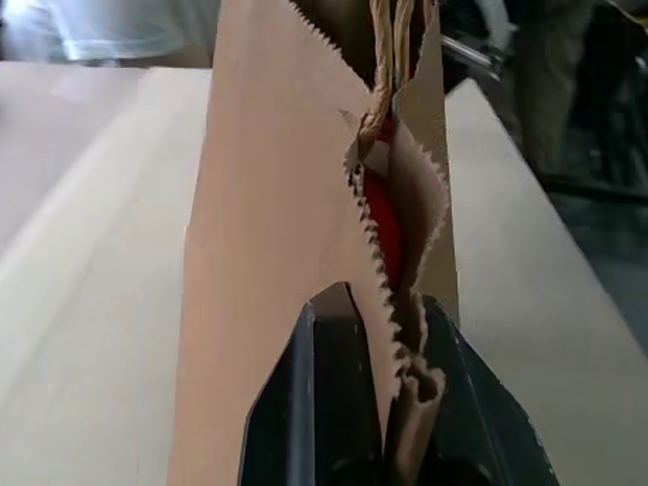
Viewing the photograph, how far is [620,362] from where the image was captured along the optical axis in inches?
10.94

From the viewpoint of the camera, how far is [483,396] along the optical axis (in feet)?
0.217

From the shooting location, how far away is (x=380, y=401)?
65 mm

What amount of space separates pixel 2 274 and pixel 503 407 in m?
0.311

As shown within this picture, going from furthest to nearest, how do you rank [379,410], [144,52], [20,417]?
[144,52]
[20,417]
[379,410]

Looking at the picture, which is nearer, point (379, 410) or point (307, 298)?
point (379, 410)

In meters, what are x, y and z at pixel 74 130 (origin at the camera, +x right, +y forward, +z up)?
(-0.208, 0.465, 0.093)

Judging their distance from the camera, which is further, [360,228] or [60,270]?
[60,270]

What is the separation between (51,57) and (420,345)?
87.0 centimetres

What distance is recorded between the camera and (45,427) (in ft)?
0.745

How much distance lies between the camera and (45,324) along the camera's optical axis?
0.276 meters

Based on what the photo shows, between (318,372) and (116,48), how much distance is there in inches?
31.82

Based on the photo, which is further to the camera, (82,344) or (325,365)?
(82,344)

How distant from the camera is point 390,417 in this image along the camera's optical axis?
0.063m

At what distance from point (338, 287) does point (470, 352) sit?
2.1 centimetres

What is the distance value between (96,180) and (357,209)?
0.366 m

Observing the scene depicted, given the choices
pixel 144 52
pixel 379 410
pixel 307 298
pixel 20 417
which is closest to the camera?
pixel 379 410

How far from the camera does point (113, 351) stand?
0.265 metres

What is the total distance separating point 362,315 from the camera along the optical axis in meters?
0.076

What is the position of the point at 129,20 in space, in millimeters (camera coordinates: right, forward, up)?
(-258, 748, 294)

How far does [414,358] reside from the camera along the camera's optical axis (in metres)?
0.069

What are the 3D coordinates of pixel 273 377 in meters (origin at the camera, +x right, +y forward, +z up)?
(-0.006, 0.070, -0.017)

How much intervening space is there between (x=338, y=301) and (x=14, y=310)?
263 mm
